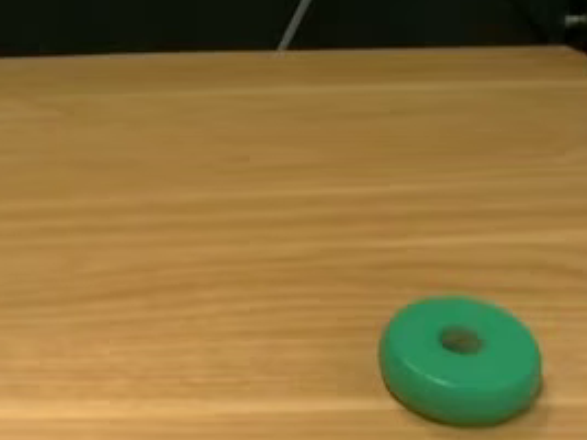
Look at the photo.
pixel (198, 237) camera depth - 16.0in
pixel (134, 379)–pixel (198, 237) distance - 4.1in
viewer distance to pixel (226, 311) - 14.2in
pixel (239, 340) distance from viewpoint - 13.6in
additional distance pixel (404, 42) beyond pixel (390, 171) - 9.8in
measured depth of pixel (134, 379) - 12.6in
Euclidean distance pixel (226, 311) to pixel (419, 342) - 3.3in
